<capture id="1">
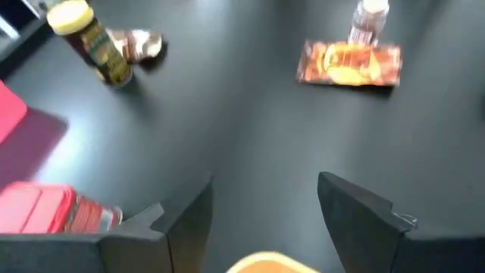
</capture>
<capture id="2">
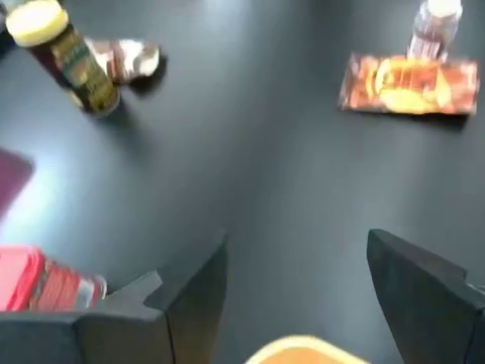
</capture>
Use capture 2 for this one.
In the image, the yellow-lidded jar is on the left.
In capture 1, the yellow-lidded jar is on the left.
